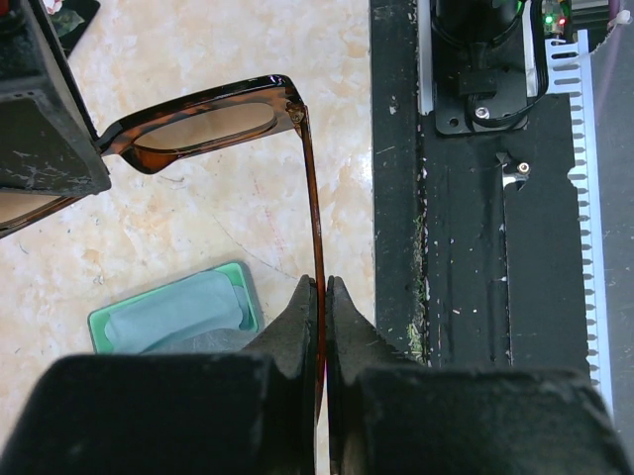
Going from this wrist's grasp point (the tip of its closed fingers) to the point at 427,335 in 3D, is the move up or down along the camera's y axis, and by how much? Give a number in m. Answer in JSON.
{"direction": "down", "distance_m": 0.059}

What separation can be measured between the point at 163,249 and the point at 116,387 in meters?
0.36

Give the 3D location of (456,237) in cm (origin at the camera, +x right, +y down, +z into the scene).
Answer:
(10.6, -0.1, 30.7)

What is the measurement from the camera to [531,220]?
0.963ft

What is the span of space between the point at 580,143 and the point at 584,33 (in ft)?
0.29

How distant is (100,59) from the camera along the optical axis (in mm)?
396

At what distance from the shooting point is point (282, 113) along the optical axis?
0.13 meters

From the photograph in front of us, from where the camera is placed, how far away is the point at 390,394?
0.105 ft

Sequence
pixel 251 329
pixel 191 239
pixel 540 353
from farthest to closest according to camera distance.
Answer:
1. pixel 191 239
2. pixel 251 329
3. pixel 540 353

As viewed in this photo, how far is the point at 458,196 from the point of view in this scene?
0.31m

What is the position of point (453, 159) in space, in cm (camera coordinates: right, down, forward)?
(10.6, -6.3, 31.2)

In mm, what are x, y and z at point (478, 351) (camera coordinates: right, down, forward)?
(121, 88, 297)

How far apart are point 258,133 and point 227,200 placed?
22.7 cm

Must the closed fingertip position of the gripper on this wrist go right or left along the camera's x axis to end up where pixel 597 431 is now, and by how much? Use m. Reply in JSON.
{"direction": "right", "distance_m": 0.021}

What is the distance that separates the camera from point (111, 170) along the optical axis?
15.06 inches

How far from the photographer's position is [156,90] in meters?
0.38

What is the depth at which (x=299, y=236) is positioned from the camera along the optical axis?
0.34 metres

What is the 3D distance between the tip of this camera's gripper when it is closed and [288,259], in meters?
0.19

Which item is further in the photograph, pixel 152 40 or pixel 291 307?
pixel 152 40

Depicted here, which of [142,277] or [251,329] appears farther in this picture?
[142,277]

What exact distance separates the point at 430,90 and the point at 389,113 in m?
0.04

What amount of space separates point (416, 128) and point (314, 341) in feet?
0.92

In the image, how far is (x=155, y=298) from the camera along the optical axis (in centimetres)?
35.0

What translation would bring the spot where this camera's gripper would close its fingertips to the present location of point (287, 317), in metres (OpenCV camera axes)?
(-0.010, 0.002, -0.046)

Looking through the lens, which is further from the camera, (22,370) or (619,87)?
(22,370)

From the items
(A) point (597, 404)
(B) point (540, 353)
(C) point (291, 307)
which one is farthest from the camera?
(B) point (540, 353)

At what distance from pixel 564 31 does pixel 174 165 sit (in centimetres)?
35.2
